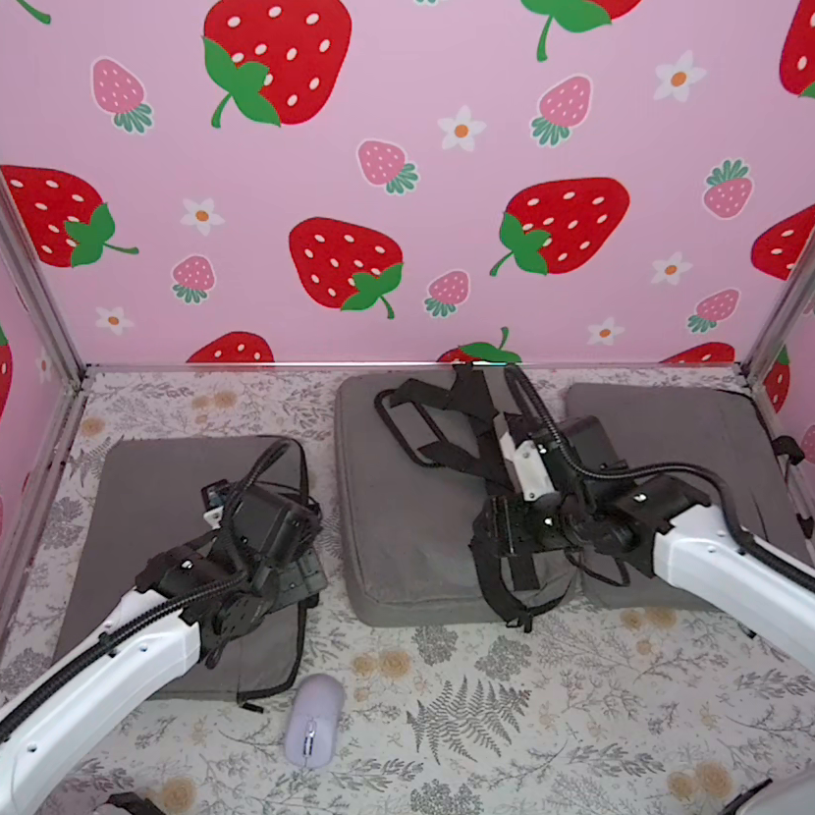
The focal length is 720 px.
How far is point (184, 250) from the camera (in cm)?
109.5
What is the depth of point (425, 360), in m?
1.291
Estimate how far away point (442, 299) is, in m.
1.172
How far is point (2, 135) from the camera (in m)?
0.948
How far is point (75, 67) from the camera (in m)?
0.887
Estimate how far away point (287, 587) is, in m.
0.743
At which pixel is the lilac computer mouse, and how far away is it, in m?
(316, 706), 0.857 m
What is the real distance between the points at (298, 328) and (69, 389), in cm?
42.6
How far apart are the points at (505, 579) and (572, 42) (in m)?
0.659
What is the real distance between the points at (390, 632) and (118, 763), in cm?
35.8
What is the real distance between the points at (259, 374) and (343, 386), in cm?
19.2
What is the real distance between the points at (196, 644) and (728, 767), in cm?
65.3
